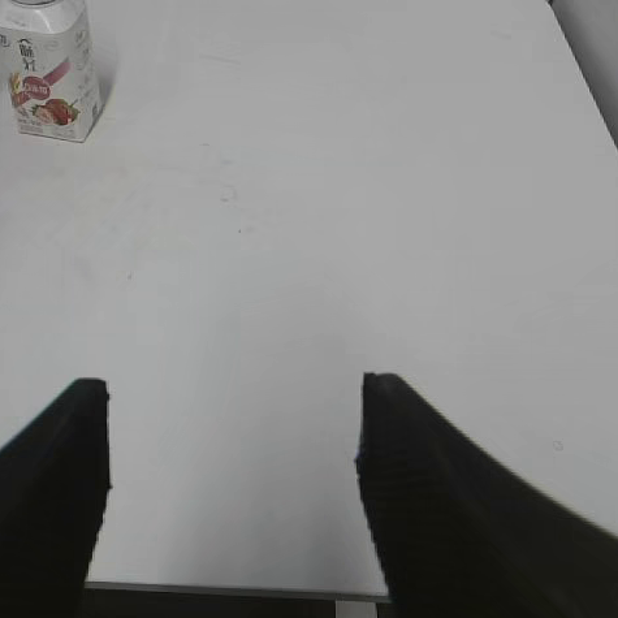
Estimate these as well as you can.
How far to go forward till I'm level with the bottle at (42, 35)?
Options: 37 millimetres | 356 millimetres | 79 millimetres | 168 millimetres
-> 356 millimetres
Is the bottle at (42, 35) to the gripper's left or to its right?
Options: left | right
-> left
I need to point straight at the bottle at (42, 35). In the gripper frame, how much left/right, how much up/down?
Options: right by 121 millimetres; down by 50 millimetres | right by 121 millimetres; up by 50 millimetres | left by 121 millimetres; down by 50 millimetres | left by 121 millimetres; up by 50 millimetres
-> left by 121 millimetres; up by 50 millimetres
